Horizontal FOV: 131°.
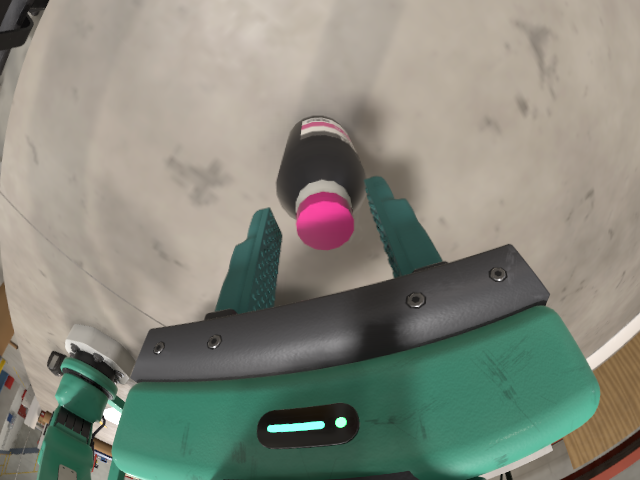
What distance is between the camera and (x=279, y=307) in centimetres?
6.9

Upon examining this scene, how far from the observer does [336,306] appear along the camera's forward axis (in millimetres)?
64

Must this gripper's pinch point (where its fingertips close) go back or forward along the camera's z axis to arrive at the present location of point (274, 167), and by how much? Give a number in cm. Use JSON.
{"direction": "forward", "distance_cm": 11.0}

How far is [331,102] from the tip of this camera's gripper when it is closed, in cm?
12.9

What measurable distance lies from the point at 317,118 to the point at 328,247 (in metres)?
0.127

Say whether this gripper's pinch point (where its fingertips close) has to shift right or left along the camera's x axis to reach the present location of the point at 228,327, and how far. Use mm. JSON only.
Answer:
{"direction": "left", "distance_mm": 25}

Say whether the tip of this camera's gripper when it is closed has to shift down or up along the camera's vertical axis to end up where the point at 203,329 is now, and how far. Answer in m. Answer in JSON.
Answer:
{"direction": "down", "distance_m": 0.042}

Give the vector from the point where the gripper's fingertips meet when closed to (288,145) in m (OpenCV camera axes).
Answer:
(-0.023, -0.049, 0.036)

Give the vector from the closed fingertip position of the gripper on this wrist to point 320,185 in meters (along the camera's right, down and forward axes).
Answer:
(0.000, -0.010, -0.014)

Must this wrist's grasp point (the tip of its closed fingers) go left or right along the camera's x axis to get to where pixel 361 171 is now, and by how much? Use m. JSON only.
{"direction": "right", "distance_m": 0.024}

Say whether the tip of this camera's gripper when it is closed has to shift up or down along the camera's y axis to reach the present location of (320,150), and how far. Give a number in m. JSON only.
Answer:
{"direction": "up", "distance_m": 0.032}

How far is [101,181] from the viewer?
10.00 inches

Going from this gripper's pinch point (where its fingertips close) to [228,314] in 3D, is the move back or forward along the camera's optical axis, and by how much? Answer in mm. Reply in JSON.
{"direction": "back", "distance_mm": 66}

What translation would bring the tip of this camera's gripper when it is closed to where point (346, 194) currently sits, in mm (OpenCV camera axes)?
(13, -6, -9)

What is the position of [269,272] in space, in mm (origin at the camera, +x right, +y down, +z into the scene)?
(-22, 14, 123)

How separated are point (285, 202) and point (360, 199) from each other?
4.4 cm

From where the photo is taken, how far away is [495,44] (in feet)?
0.609

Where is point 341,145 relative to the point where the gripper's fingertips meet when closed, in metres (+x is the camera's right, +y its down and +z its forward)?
(0.012, -0.039, 0.008)

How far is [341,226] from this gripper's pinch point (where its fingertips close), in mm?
24

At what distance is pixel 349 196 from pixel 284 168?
0.041m
